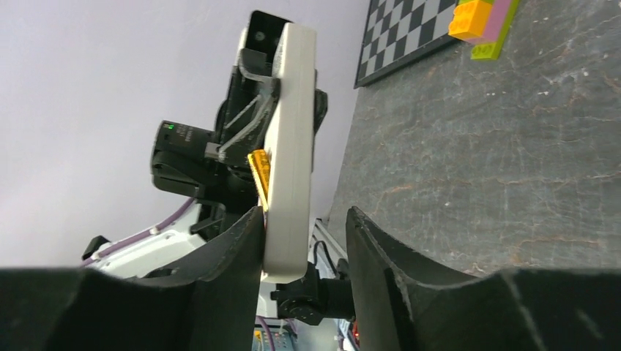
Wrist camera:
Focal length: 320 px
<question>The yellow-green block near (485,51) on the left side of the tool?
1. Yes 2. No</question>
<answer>2.</answer>
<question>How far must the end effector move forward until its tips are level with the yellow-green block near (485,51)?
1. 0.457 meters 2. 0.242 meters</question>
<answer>2.</answer>
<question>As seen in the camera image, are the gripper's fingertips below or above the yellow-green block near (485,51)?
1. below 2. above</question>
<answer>1.</answer>
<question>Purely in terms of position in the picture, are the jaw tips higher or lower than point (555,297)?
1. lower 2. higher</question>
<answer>2.</answer>
